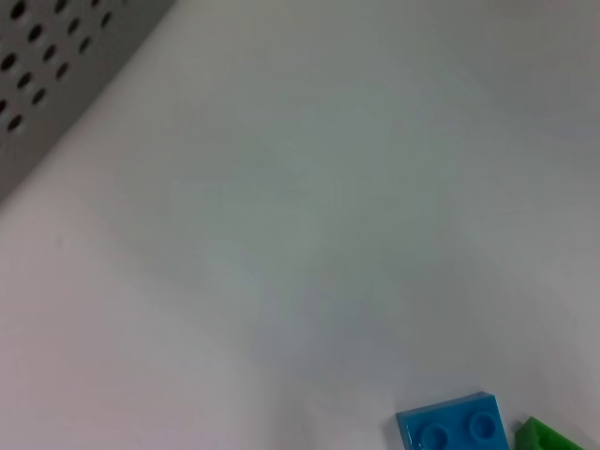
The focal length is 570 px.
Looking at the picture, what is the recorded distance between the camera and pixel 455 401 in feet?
0.624

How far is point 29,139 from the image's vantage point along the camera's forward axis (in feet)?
0.571

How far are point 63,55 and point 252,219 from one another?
3.09 inches

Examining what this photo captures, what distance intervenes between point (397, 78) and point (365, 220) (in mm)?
56

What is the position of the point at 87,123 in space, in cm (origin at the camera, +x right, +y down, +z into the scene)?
(-7.3, -3.7, 20.2)

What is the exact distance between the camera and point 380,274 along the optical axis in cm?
20.1

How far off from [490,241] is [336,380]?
7.4cm

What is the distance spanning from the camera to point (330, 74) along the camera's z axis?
0.699ft

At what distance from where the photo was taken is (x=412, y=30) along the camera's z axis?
21.8 cm

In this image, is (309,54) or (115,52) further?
(309,54)

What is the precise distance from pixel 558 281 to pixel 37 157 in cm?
18.2

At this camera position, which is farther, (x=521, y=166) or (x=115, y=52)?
(x=521, y=166)

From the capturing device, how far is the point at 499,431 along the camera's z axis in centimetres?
18.3

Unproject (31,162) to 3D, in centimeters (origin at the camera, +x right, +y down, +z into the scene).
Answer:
(-8.4, -2.1, 18.4)

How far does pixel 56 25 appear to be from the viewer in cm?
15.1

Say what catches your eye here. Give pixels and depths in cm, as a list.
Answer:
- worktop [328,235]: 20.2 cm
- block [452,428]: 18.3 cm

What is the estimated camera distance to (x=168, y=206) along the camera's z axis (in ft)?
0.658
